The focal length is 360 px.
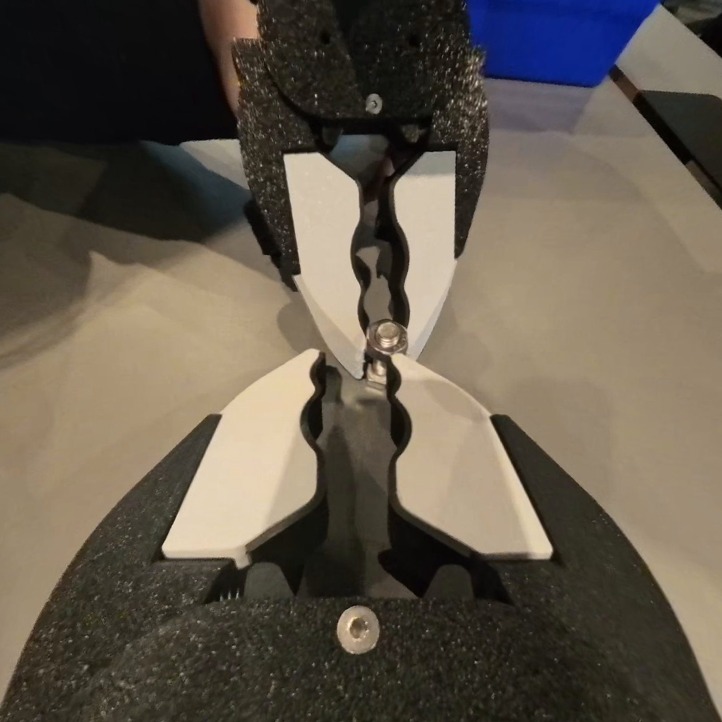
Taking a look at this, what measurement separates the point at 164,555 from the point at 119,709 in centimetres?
2.2

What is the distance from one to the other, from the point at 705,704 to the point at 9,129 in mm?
333

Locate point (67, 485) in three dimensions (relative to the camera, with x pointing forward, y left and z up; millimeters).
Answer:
(136, 115, -49)

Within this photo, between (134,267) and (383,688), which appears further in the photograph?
(134,267)

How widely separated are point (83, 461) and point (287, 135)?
0.482 feet

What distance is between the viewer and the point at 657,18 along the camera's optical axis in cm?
48.4

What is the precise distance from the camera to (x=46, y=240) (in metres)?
0.196

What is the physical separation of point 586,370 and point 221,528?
0.197 m

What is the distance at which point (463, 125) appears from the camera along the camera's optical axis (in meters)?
0.142

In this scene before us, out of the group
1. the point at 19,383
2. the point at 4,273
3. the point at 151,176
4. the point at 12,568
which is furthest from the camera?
the point at 151,176

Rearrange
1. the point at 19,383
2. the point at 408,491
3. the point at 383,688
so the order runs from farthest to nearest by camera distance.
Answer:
1. the point at 19,383
2. the point at 408,491
3. the point at 383,688

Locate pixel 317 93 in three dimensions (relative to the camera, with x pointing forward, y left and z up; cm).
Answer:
(12.4, 1.4, 8.8)

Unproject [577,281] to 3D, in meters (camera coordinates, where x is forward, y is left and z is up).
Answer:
(0.227, -0.134, 0.048)

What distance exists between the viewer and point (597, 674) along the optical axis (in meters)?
0.042

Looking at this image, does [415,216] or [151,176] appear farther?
[151,176]

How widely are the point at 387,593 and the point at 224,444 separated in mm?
93

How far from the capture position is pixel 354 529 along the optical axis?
0.458 ft

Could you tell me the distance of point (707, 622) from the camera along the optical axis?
0.136 metres

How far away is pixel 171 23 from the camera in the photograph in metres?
0.164

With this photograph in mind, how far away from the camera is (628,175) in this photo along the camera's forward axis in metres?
0.293

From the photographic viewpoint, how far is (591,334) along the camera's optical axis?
0.675ft

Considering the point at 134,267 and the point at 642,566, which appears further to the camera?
the point at 134,267

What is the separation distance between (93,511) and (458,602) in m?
0.145
